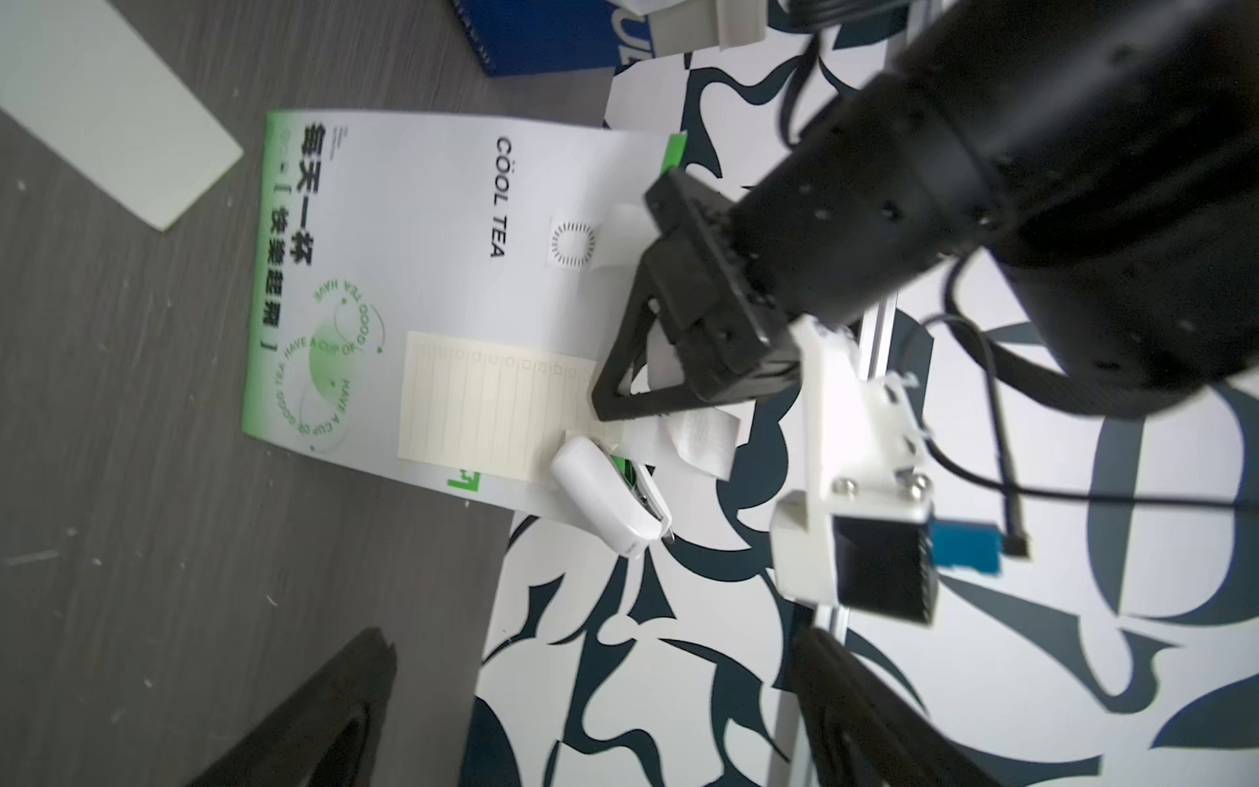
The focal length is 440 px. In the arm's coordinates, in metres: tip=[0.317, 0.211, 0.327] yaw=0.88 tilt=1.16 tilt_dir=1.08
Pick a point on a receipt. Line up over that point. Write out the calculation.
Receipt: at (484, 401)
Where the gripper would land: (38, 425)
Gap right in the image ≈ 0.112 m
Gap up in the image ≈ 0.006 m
Image right, in the arm's axes = (cos(yaw), sin(yaw)) = (cos(0.88), sin(0.88)) = (0.637, 0.771)
Image up, in the arm's axes = (-sin(yaw), cos(yaw)) = (-0.771, 0.637)
Move = gap right × image right + gap up × image up = 0.112 × (0.637, 0.771) + 0.006 × (-0.771, 0.637) = (0.067, 0.090) m
Target = tip + move = (0.317, 0.211) + (0.067, 0.090) = (0.384, 0.301) m
Length of the move = √(0.067² + 0.090²) = 0.112 m
Lined up to begin with (within 0.02 m)? 0.112 ≥ 0.02, so no
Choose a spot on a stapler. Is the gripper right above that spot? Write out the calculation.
Stapler: at (605, 498)
Where the gripper would land: (38, 425)
Gap right in the image ≈ 0.092 m
Gap up in the image ≈ -0.021 m
Image right, in the arm's axes = (cos(yaw), sin(yaw)) = (cos(0.88), sin(0.88)) = (0.637, 0.771)
Image up, in the arm's axes = (-sin(yaw), cos(yaw)) = (-0.771, 0.637)
Move = gap right × image right + gap up × image up = 0.092 × (0.637, 0.771) + (-0.021) × (-0.771, 0.637) = (0.075, 0.058) m
Target = tip + move = (0.317, 0.211) + (0.075, 0.058) = (0.392, 0.269) m
Length of the move = √(0.075² + 0.058²) = 0.095 m
Lined up (within 0.02 m)? 0.095 ≥ 0.02, so no
